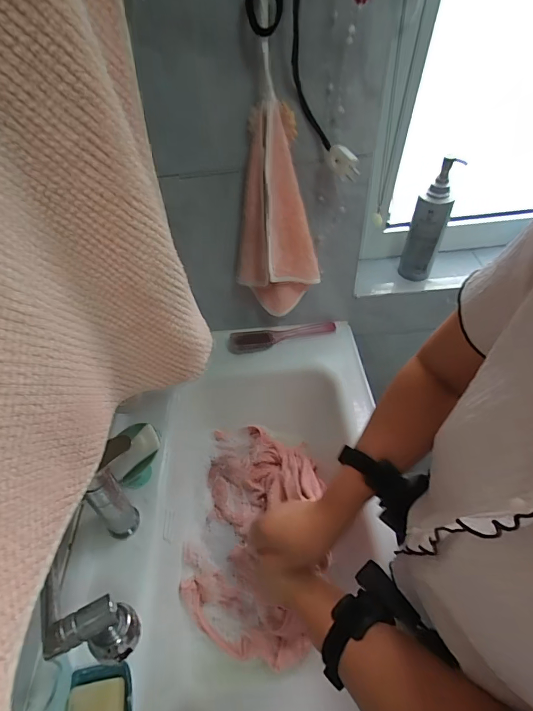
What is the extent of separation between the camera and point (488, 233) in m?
0.862

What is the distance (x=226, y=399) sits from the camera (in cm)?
80.0

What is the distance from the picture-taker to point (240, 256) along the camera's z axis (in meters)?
0.682

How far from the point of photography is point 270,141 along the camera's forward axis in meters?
0.536

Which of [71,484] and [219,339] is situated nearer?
[71,484]

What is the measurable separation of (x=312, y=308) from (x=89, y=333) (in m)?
0.566

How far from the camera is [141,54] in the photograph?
0.467 meters

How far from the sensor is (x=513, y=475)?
9.92 inches

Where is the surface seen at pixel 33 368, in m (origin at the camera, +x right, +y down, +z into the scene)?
(-0.149, 0.008, 0.233)

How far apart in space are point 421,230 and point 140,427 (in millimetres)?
633

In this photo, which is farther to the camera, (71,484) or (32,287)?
(71,484)

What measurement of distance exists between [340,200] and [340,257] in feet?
0.402

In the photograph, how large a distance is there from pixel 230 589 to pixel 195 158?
2.317 feet

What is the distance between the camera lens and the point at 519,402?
0.857ft

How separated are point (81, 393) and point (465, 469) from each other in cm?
30.2

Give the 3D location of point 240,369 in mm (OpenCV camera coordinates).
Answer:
(-59, 30, 802)

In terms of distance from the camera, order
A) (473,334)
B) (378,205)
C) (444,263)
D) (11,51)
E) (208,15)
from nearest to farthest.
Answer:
(11,51), (473,334), (208,15), (378,205), (444,263)

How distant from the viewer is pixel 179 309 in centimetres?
36.6

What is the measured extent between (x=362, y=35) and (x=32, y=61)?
0.466m

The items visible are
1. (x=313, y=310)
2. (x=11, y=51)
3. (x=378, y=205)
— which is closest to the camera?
(x=11, y=51)

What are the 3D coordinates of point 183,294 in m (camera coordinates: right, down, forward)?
(-0.082, -0.059, 0.365)

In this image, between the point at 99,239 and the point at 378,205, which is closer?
the point at 99,239

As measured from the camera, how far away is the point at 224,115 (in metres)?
0.558
